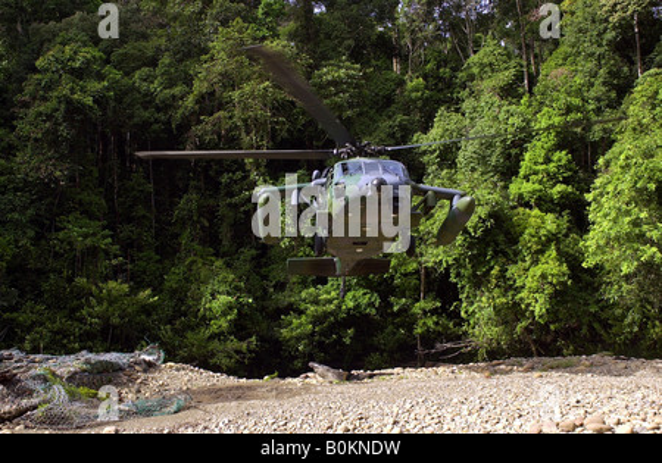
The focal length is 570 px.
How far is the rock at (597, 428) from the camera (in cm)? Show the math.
Edge pixels: (585, 428), (612, 428)
Real size ~ 25.9 cm
Size in the image = 612 - 585 = 27 px
Distance = focal length * real size / size in the image = 570 * 25.9 / 27 = 546.8 cm
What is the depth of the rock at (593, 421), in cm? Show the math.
Edge pixels: (584, 421), (603, 418)
Real size ~ 20.0 cm
Size in the image = sqrt((603 - 584)**2 + (421 - 418)**2) = 19 px
Distance = focal length * real size / size in the image = 570 * 20.0 / 19 = 600.0 cm
